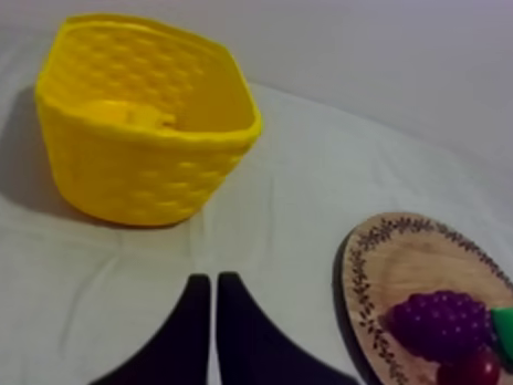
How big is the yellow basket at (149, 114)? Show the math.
True span ≈ 17.4 cm
Edge pixels: (35, 90), (241, 156)
Apparent span = √((241 − 35)² + (156 − 90)²) = 216 px
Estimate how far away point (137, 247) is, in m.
0.373
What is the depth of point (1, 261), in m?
0.317
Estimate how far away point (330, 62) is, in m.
0.677
